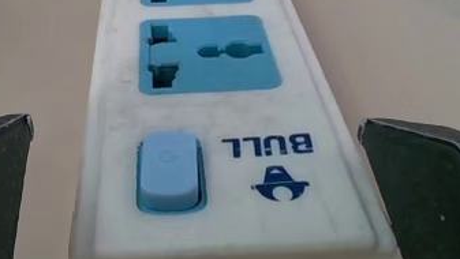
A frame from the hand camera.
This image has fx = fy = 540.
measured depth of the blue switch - 0.10 m
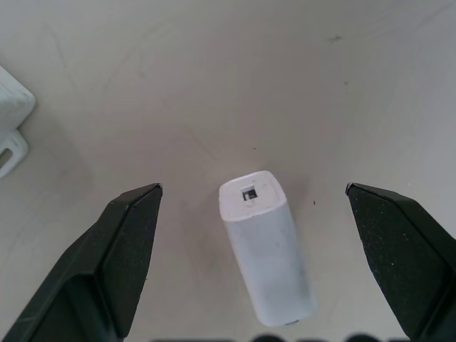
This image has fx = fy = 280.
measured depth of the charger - 0.10 m
